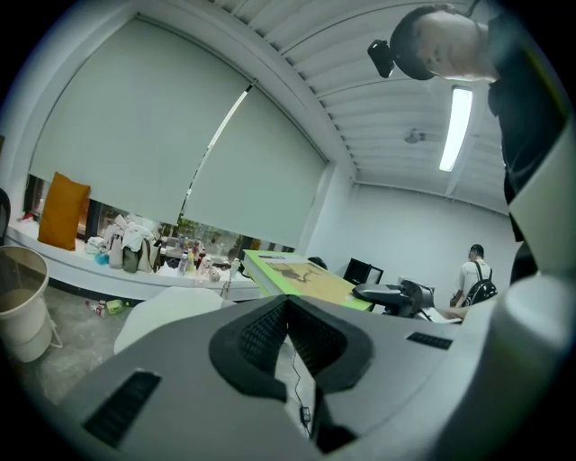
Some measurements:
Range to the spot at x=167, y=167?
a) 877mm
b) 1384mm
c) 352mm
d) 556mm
a
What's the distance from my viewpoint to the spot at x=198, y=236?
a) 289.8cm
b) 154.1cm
b
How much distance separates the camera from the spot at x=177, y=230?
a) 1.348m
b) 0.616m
a
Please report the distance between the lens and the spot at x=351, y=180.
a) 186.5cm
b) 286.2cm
b
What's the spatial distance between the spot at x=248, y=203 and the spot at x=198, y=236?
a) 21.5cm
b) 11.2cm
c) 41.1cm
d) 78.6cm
d
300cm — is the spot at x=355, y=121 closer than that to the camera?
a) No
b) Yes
b
